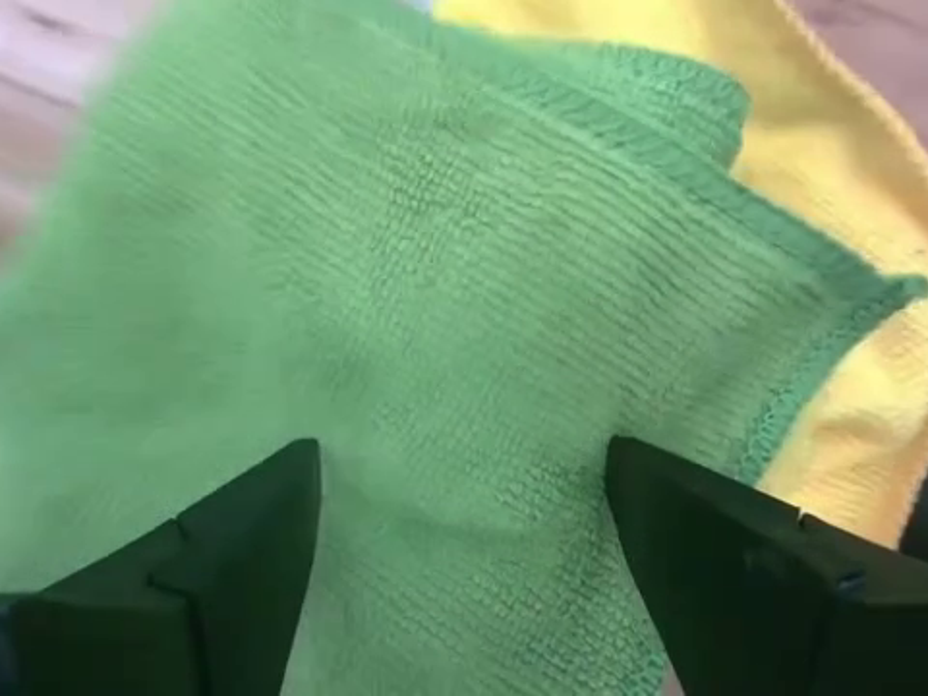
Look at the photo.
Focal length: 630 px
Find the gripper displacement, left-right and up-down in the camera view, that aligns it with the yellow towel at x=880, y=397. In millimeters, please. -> 78 right; 7 up
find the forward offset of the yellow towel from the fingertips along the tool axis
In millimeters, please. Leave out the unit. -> 9
